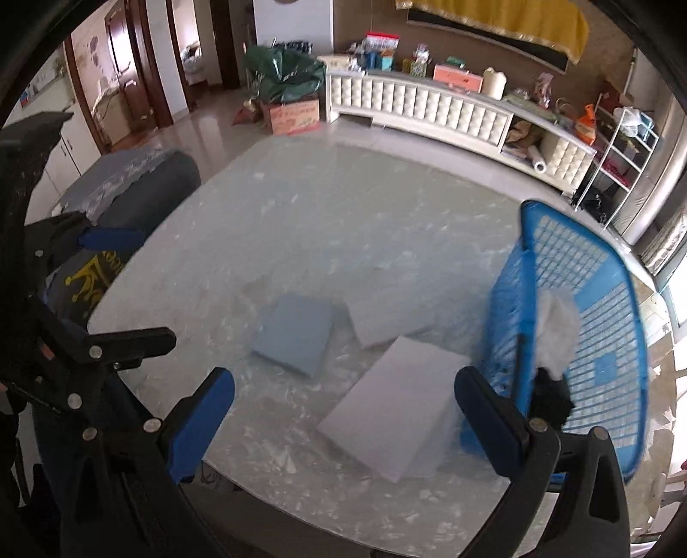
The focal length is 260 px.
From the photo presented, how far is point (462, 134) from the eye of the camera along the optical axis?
1.176m

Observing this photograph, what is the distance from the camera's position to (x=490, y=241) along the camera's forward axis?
0.338 meters

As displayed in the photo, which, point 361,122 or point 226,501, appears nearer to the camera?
point 226,501

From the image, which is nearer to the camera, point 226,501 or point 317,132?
point 226,501

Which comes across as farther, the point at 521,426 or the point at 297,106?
the point at 297,106

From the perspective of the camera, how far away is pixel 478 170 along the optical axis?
1.173 metres

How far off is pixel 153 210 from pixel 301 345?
1.901 feet

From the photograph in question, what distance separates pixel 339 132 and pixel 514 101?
3.385ft

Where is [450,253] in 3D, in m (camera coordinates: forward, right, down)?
(0.322, 0.137, -0.056)

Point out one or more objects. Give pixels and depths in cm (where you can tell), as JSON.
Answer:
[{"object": "padded chair", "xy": [137, 193], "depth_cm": 47.9}, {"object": "blue basket", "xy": [601, 343]}, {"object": "white fluffy cloth", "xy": [555, 339]}, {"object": "black garment", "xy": [549, 401]}]

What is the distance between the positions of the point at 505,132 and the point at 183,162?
4.946 ft

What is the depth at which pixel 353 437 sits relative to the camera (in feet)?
0.683

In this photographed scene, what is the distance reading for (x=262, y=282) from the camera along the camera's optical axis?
299 millimetres

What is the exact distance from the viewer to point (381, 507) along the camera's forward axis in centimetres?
17.5

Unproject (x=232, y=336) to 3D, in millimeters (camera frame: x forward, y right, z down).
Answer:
(263, -119, 43)

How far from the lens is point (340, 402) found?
0.225 m

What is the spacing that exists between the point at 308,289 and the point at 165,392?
0.201 metres

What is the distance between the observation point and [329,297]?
28.7 cm
